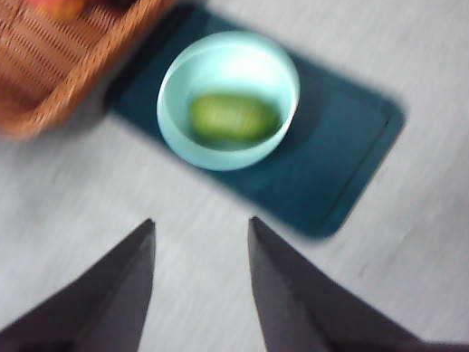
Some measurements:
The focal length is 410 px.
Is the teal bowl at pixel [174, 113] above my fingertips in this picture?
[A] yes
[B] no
A
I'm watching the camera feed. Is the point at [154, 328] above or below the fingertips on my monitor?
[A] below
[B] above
A
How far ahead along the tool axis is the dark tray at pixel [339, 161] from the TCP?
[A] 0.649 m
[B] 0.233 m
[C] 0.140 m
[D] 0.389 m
B
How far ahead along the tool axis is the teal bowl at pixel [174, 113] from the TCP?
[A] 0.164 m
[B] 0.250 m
B
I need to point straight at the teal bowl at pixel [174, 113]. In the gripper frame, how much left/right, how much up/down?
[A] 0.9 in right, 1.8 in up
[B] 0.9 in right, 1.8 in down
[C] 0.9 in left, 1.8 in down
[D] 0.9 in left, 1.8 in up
C
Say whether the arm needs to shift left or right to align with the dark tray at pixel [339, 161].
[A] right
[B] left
A
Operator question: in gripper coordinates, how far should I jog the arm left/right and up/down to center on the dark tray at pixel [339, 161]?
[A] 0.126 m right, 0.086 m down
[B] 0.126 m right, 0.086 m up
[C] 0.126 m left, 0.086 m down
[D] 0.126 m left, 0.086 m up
A
